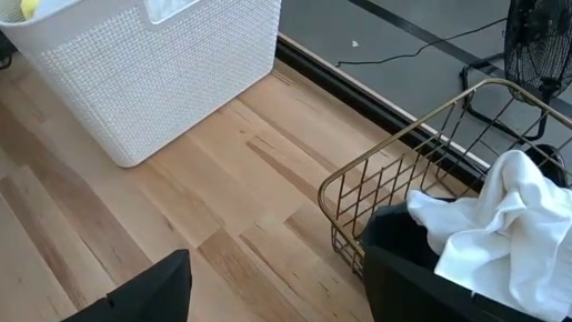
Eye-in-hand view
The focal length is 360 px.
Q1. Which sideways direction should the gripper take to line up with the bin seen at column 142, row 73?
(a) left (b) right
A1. (a)

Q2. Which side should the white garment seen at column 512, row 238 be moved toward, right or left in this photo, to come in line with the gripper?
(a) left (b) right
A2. (a)

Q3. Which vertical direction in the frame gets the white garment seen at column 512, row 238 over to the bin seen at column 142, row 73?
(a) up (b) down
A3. (a)

